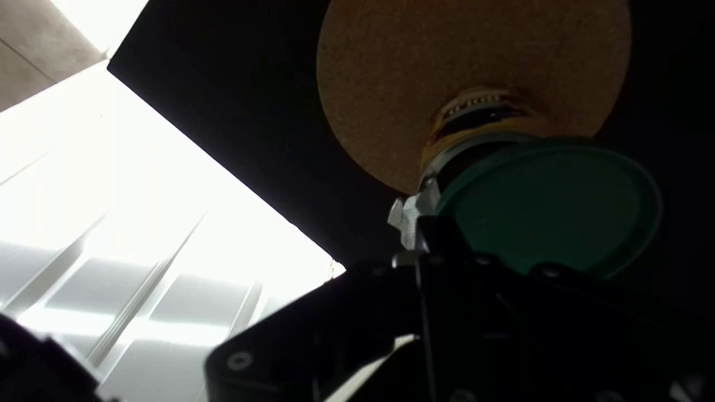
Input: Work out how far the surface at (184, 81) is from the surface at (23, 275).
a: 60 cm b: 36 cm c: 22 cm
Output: a
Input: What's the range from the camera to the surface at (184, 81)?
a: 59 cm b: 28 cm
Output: b
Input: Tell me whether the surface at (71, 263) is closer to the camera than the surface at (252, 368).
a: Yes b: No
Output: b
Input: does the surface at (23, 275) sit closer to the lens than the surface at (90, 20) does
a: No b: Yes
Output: b
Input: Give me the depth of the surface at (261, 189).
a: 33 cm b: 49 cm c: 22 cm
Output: a
